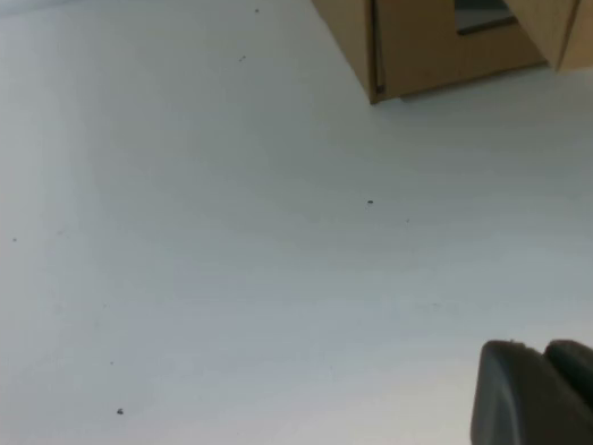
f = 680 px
How much distance separates the camera from the spot at (357, 109) (inches)?
16.8 inches

Looking at this photo, is the spot at (161, 133) or the spot at (89, 433) farther from where the picture was taken?
the spot at (161, 133)

Is the spot at (333, 297) set back farther from the camera than the spot at (137, 195)?
no

Let me know whether the spot at (332, 217) is farther from the camera than 10 inches.
yes

How far into the scene is the spot at (228, 300), counting from the camera (inches)?
12.3 inches

Give an estimate of the distance between the spot at (137, 195) and the spot at (228, 300). Give it in inches.
4.2 inches

